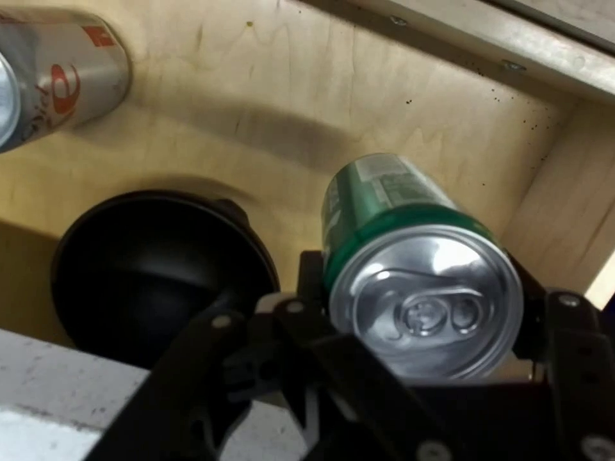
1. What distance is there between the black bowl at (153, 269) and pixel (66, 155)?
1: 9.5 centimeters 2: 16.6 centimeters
1
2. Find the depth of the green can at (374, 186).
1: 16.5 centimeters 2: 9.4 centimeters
1
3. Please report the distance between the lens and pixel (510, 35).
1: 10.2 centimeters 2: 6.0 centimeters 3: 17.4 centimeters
3
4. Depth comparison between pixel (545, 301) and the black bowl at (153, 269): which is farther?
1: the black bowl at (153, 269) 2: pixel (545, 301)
1
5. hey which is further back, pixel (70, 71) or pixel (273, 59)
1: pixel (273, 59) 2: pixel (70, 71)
1
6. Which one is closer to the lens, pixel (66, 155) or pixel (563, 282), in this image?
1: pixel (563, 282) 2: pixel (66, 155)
1
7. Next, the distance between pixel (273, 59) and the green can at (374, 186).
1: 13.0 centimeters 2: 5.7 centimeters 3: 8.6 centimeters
1
